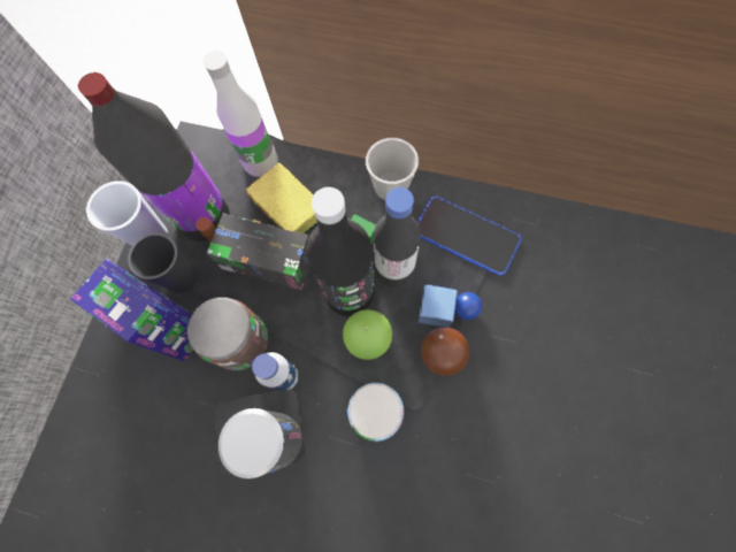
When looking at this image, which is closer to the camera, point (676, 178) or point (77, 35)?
point (676, 178)

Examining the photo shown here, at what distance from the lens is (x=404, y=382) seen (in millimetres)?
677

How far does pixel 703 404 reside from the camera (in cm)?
65.8

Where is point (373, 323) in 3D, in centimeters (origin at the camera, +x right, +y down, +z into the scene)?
(0.7, 6.5, 64.1)

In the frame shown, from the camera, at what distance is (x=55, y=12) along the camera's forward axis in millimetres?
2079

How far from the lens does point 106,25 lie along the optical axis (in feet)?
6.710

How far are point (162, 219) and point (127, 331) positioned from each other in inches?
11.22

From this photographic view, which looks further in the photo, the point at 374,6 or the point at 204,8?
the point at 204,8

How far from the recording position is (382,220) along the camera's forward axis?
576 mm

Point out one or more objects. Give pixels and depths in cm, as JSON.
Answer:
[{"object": "jar", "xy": [227, 334], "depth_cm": 60.6}, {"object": "cup", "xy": [391, 165], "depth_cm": 76.5}, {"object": "phone", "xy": [468, 236], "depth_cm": 73.6}]

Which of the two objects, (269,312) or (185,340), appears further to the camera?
(269,312)

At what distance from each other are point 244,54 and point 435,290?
1729 millimetres

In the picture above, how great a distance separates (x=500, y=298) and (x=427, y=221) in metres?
0.166

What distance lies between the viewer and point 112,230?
64.5cm

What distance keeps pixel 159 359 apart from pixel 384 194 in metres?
0.426

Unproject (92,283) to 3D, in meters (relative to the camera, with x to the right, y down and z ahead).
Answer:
(-0.333, 0.009, 0.565)

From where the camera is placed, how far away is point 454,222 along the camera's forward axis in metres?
0.744

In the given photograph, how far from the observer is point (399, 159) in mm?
748
